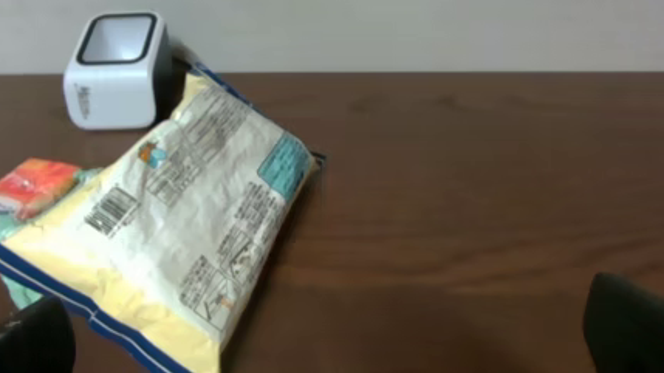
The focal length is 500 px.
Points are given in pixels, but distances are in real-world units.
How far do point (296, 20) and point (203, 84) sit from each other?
26.2 centimetres

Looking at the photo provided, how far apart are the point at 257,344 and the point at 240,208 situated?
80 millimetres

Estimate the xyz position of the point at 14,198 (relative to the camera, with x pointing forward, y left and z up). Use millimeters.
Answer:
(361, 233, -9)

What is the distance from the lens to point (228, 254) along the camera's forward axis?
28.9cm

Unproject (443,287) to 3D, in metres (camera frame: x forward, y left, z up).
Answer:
(0.325, -0.070, -0.063)

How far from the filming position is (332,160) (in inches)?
17.62

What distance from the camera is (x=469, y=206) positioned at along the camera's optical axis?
15.38 inches

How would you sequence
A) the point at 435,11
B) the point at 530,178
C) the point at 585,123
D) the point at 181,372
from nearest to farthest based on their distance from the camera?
1. the point at 181,372
2. the point at 530,178
3. the point at 585,123
4. the point at 435,11

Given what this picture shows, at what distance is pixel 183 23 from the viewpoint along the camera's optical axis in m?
0.57

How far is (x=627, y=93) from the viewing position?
544 millimetres

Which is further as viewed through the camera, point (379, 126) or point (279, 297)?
point (379, 126)

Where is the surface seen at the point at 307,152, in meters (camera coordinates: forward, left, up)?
(0.393, 0.020, 0.027)

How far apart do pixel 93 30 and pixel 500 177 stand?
0.43 meters

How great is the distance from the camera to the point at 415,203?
0.40m

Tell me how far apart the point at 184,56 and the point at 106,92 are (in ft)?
0.50

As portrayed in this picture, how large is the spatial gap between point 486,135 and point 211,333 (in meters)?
0.33

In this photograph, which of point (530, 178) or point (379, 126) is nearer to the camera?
point (530, 178)

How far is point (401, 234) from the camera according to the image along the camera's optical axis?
0.36m

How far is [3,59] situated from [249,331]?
542 mm

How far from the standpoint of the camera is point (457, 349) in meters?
0.29

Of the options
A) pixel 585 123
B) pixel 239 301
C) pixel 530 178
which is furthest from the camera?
pixel 585 123

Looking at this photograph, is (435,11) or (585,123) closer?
(585,123)

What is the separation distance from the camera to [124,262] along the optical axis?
0.25 m
